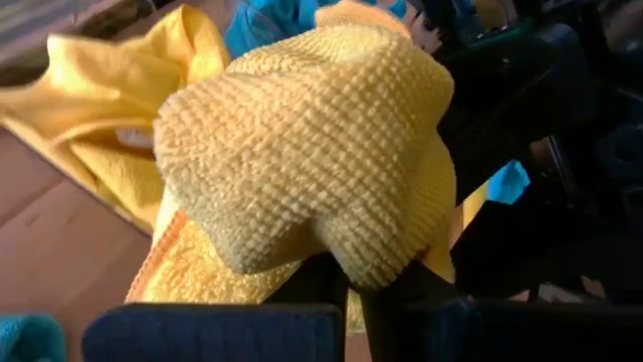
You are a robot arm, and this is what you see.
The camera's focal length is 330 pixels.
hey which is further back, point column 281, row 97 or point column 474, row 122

point column 474, row 122

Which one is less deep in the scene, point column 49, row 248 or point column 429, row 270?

point column 429, row 270

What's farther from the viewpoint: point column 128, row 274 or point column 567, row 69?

point column 128, row 274

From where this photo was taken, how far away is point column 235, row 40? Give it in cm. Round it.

about 42 centimetres

